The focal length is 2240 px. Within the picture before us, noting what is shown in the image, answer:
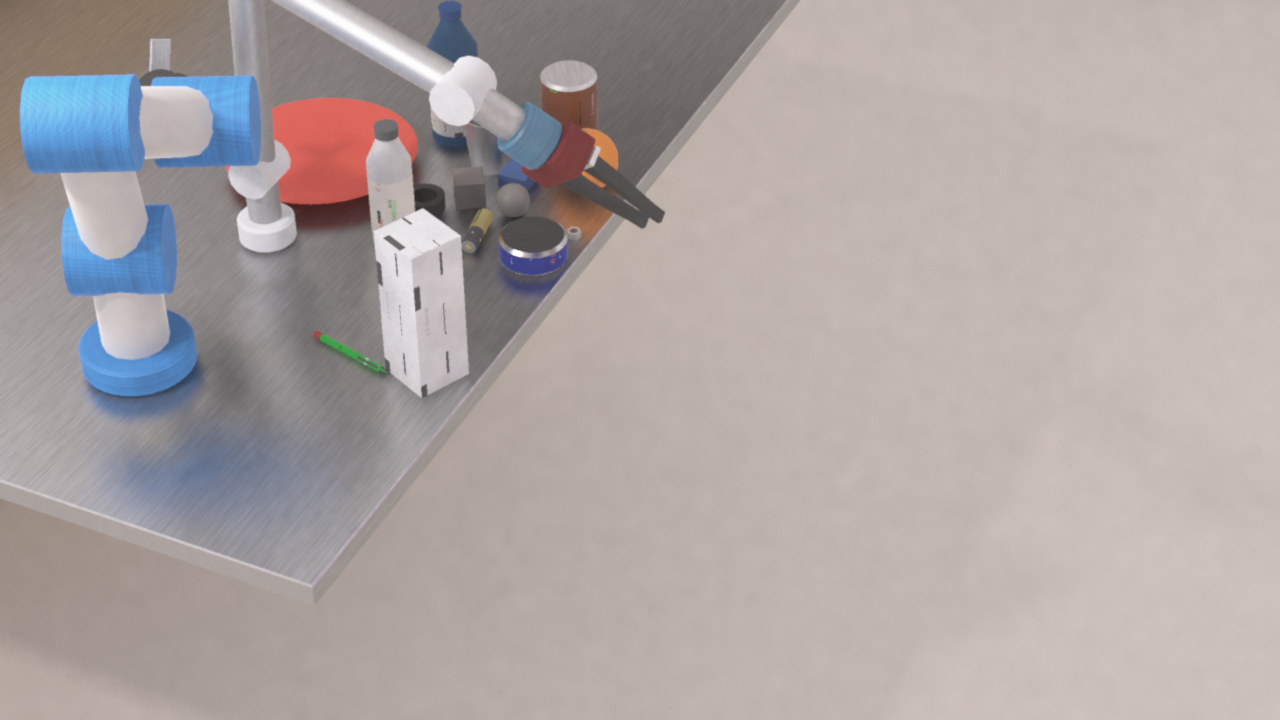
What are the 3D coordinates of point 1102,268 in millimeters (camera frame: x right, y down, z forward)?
(842, -167, 4085)

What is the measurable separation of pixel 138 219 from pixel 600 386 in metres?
1.473

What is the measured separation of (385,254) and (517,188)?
1.231ft

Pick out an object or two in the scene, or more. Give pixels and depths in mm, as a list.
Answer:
- cube [469, 188]: 2833 mm
- ball [512, 200]: 2810 mm

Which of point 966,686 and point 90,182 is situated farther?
point 966,686

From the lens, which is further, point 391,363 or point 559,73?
point 559,73

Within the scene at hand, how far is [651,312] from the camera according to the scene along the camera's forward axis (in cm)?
397.9

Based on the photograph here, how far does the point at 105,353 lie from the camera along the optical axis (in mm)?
2565

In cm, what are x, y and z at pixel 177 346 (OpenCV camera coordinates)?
(-53.1, -1.5, 257.6)

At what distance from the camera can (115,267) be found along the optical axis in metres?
2.464

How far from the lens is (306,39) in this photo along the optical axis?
3.182 meters

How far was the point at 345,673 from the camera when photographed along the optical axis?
129.74 inches

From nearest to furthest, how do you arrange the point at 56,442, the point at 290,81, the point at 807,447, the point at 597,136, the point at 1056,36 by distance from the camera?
the point at 56,442 → the point at 597,136 → the point at 290,81 → the point at 807,447 → the point at 1056,36

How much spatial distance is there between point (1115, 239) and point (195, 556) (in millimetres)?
2277

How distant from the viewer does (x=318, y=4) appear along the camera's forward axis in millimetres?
2489

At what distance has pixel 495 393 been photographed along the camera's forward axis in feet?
12.473

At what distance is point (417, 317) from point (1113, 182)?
2.172 meters

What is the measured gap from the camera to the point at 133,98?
7.608ft
